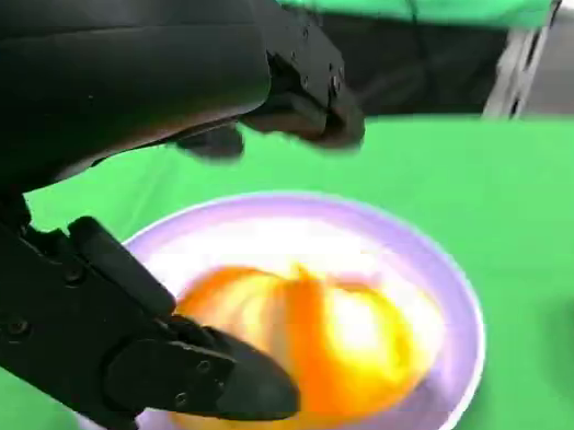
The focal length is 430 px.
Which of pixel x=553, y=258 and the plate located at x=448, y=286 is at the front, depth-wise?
the plate located at x=448, y=286
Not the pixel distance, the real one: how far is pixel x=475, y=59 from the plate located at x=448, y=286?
about 79.6 centimetres
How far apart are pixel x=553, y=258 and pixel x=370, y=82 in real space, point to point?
about 70.2 centimetres
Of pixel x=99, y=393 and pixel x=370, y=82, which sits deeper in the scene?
pixel x=370, y=82
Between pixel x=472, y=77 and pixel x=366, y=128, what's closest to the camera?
pixel x=366, y=128
